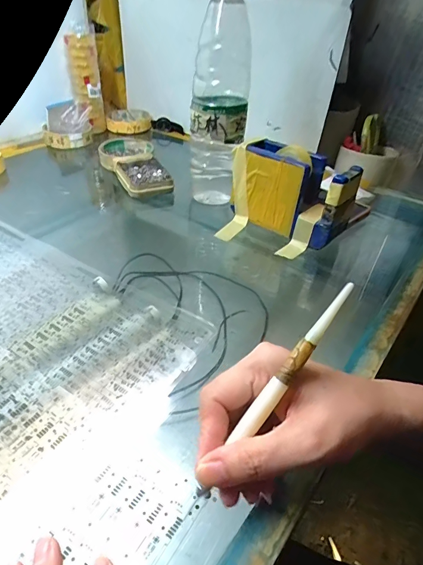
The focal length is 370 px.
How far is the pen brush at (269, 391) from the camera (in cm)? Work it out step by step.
Edge pixels: (353, 286), (195, 496)
Real size across the view ~ 13.8 cm
Size in the image = sqrt((353 - 195)**2 + (496 - 286)**2) = 263 px
Distance from the camera = focal length * real size / size in the image = 370 * 13.8 / 263 = 19.4 cm
